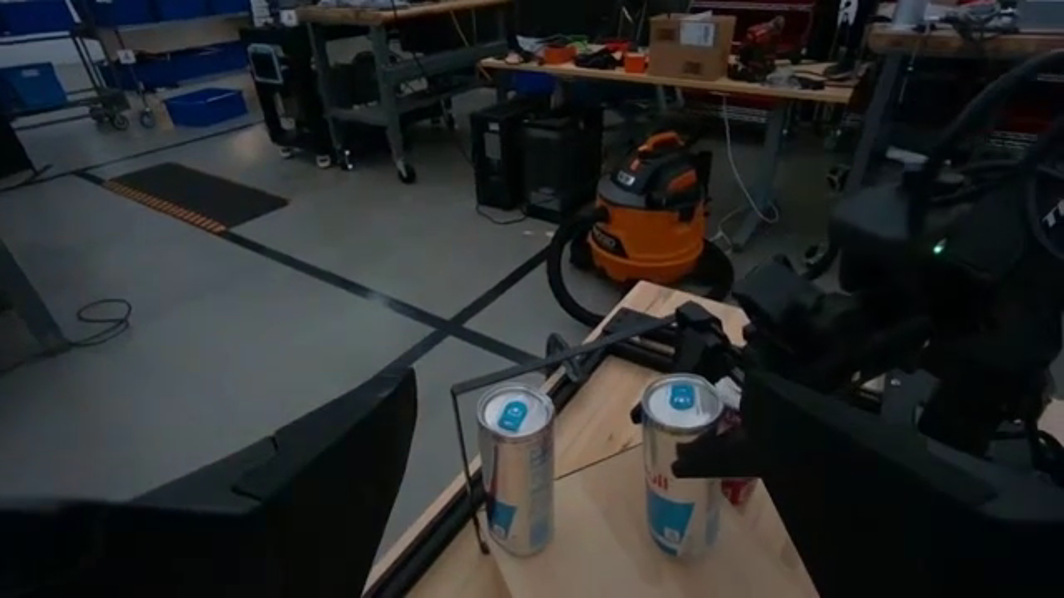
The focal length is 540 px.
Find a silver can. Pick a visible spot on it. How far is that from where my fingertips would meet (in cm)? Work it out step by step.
Where the fingertips would meet: at (585, 398), depth ~ 11.0 cm
Silver can: at (516, 407), depth ~ 37.0 cm
Ahead = object depth - fingertip depth = 37.0 - 11.0 = 26.0 cm
Right of the fingertips ~ -2.3 cm
Down from the fingertips ~ 5.2 cm
Total distance = sqrt(ahead**2 + right**2 + down**2) = sqrt(26.0**2 + (-2.3)**2 + 5.2**2) = 26.6 cm
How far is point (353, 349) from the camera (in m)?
2.062
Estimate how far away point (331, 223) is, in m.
2.960
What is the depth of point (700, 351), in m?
0.398
